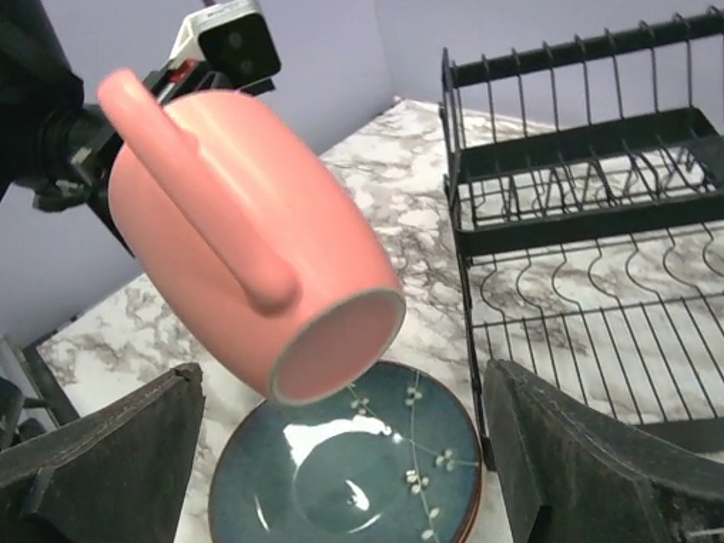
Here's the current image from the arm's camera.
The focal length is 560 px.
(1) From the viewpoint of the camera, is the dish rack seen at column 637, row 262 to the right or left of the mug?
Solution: right
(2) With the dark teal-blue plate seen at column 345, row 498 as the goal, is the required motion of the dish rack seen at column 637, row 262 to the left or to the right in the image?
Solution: left
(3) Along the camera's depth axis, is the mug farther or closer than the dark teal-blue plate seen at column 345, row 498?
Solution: closer
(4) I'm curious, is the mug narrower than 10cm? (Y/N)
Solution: Y
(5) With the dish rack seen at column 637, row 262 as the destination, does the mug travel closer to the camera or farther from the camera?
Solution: farther
